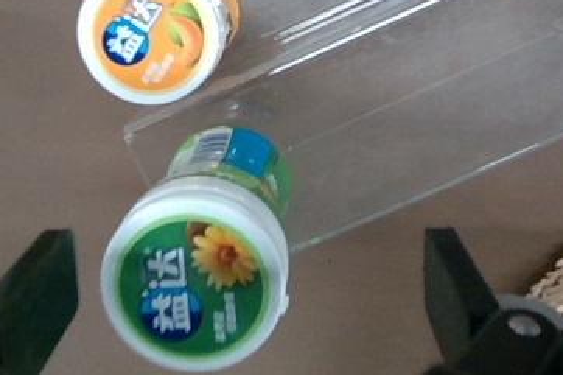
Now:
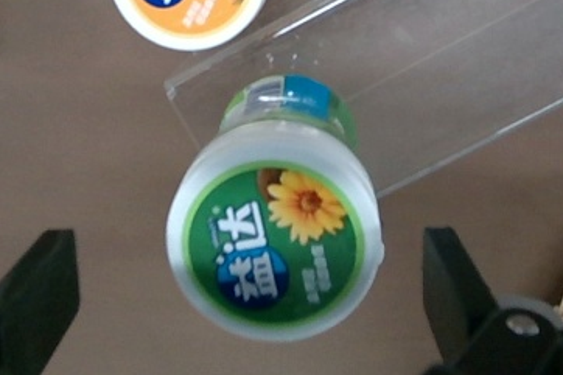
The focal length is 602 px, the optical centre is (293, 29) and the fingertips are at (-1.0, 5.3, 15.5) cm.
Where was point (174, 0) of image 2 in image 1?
[135, 60]
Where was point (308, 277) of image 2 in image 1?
[218, 319]
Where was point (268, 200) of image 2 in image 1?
[192, 248]
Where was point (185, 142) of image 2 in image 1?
[138, 178]
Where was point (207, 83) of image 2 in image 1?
[162, 129]
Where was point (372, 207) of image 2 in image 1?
[281, 265]
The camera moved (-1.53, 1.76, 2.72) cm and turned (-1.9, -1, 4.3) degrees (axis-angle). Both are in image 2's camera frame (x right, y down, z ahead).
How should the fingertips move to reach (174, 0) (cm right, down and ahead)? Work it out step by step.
In image 1: (135, 60)
Lens distortion: small
With the camera's turn undone = (135, 60) rotated by (1.9, 1, -4.3) degrees = (148, 51)
Shift in y = 51 − 0 = 51 px
Pixels from centre = 51 − 29 = 22 px
Depth = (focal length × move down − pixels from centre × move ahead) / shift = (602 × 1.76 − 22 × 2.72) / 51 = (1059.52 − 59.84) / 51 = 999.68 / 51 = 19.6 cm
Right of the camera = (x − centre x) × depth / focal length = (174 − 293) × 19.6 / 602 = -3.9 cm
Down from the camera = (y − centre y) × depth / focal length = (0 − 29) × 19.6 / 602 = -0.9 cm
Offset = (right, down, depth) − fingertips = (-3.9, -0.9, 19.6) − (-1.0, 5.3, 15.5) = (-2.9, -6.2, 4.1) cm
If I closed now, would that point be between the fingertips? no
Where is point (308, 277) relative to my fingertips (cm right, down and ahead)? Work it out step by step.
In image 1: (218, 319)
Lens distortion: small
With the camera's turn undone = (218, 319) rotated by (1.9, 1, -4.3) degrees = (251, 299)
Shift in x = 251 − 308 = -57 px
Pixels from centre = 251 − 293 = -42 px
Depth = (focal length × move right − pixels from centre × move ahead) / shift = (602 × (-1.53) − (-42) × 2.72) / (-57) = (-921.06 − (-114.24)) / (-57) = -806.82 / (-57) = 14.2 cm
Right of the camera = (x − centre x) × depth / focal length = (308 − 293) × 14.2 / 602 = 0.4 cm
Down from the camera = (y − centre y) × depth / focal length = (277 − 29) × 14.2 / 602 = 5.8 cm
Offset = (right, down, depth) − fingertips = (0.4, 5.8, 14.2) − (-1.0, 5.3, 15.5) = (1.4, 0.5, -1.3) cm
If I closed now, would that point be between the fingertips? yes
